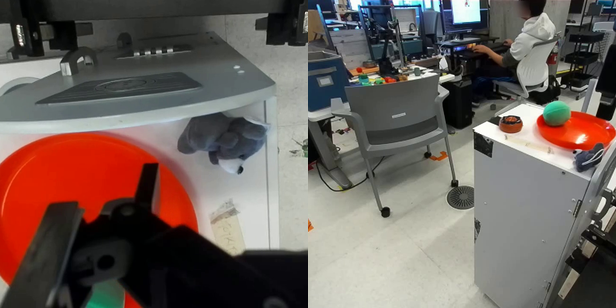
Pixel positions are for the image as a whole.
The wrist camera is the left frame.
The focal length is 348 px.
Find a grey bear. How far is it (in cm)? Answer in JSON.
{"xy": [221, 139], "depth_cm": 24.8}
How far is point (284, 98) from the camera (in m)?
1.096
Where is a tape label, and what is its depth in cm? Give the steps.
Location: (227, 232)
Opposite edges: (212, 230), (240, 225)
Size in the image = √((240 − 212)² + (230 − 225)²) = 28 px
Real size ≈ 2.5 cm
Depth = focal length × real size / size in the image = 348 × 2.5 / 28 = 31.1 cm
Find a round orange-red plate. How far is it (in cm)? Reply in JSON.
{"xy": [79, 170], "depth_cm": 28.9}
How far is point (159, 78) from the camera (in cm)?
32.9
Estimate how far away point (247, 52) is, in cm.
104.5
